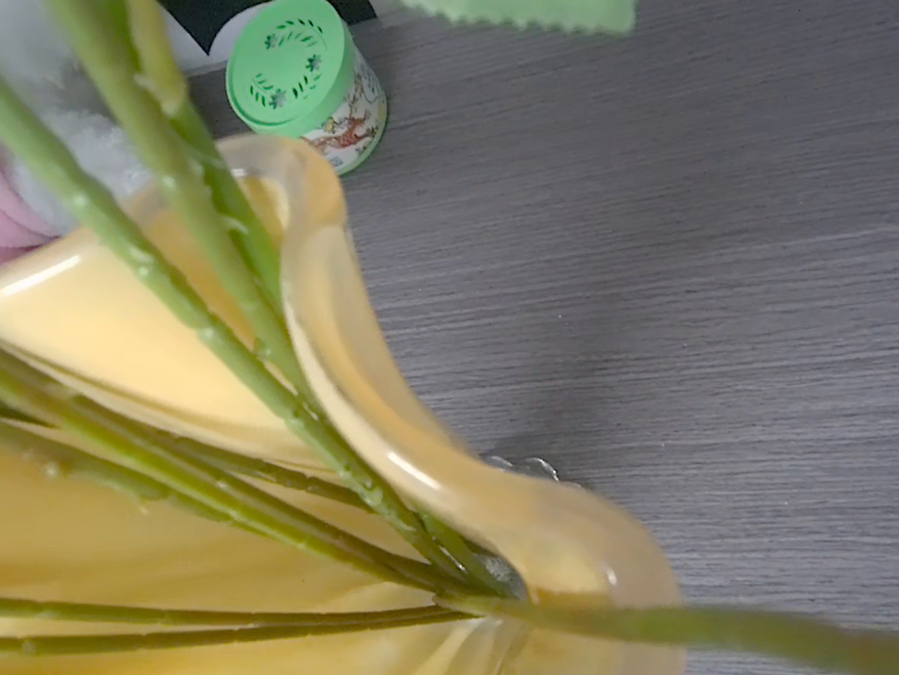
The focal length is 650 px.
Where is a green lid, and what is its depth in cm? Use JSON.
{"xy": [293, 56], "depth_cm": 32.5}
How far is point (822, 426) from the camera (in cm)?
27.2
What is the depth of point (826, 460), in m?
0.269
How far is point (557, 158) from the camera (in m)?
0.332
